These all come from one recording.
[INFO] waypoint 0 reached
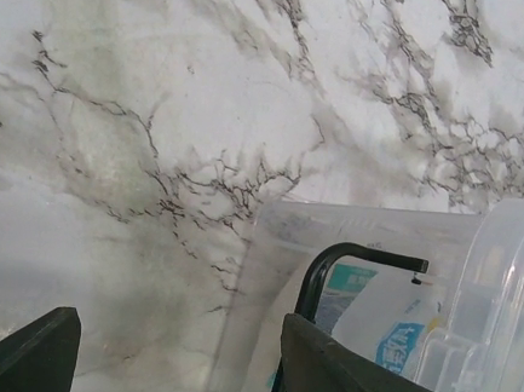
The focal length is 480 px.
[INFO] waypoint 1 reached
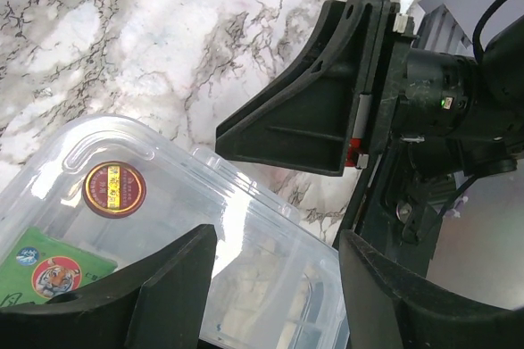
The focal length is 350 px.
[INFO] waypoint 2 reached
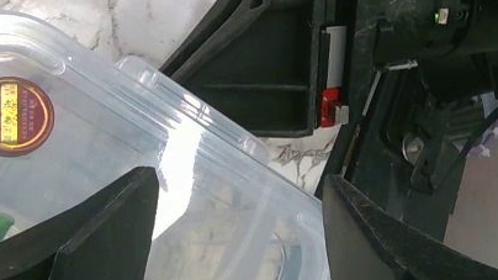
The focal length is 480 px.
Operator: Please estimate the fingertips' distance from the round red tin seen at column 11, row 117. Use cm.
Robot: approximately 6.9 cm
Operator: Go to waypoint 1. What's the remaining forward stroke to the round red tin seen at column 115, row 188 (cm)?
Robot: approximately 1.3 cm
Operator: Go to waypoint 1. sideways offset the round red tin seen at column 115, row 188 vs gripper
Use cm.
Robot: left 6.5 cm
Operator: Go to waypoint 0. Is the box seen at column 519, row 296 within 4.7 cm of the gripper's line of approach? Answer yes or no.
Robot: no
